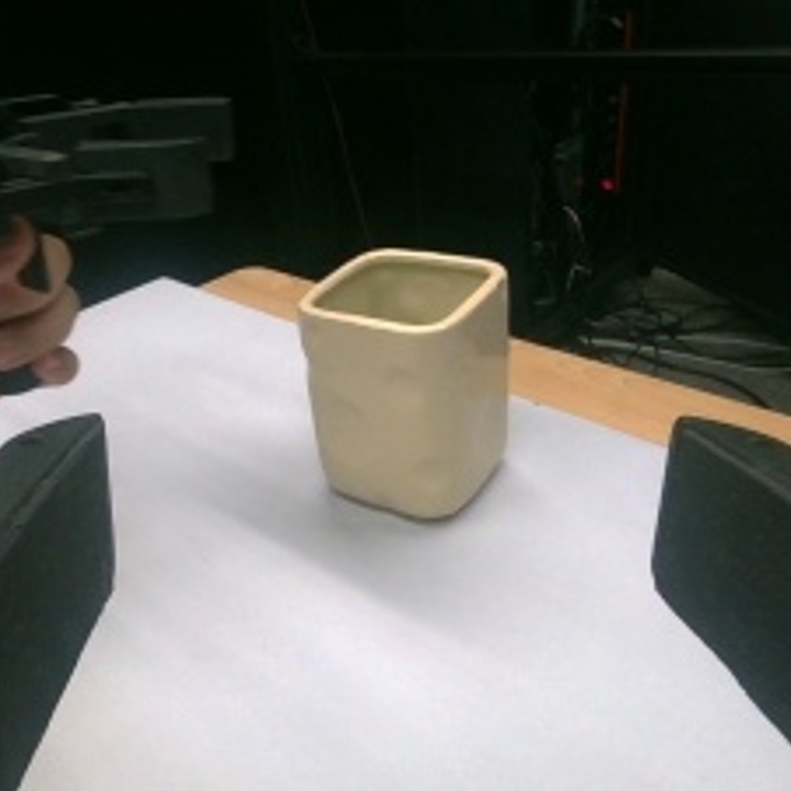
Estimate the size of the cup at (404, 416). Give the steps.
True size ≈ 13.4 cm
Endpoints: (404, 250), (404, 516)
Size in pixels = 516 − 250 = 266 px
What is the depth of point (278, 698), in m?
0.296
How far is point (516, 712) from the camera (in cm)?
27.8
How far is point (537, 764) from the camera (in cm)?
26.0
